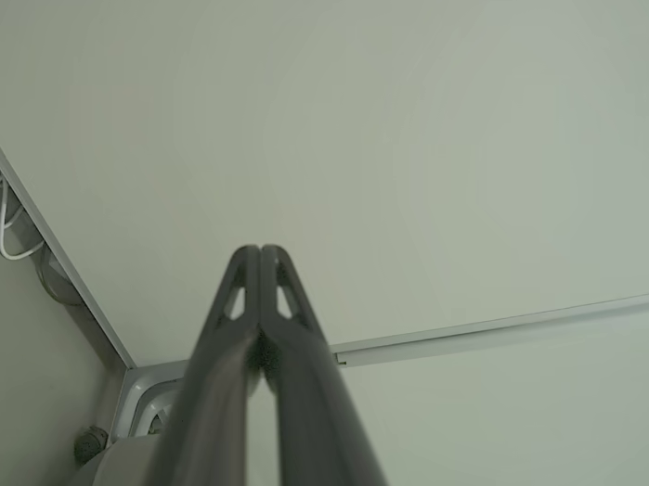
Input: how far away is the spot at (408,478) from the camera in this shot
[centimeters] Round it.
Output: 120 cm.
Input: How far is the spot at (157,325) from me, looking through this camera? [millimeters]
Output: The depth is 841 mm.
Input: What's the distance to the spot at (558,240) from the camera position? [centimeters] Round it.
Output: I'd estimate 80 cm.
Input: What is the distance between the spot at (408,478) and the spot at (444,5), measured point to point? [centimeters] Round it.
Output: My estimate is 110 cm.
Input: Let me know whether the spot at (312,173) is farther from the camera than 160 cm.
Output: no
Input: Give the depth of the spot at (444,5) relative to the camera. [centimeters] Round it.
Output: Close to 56 cm.
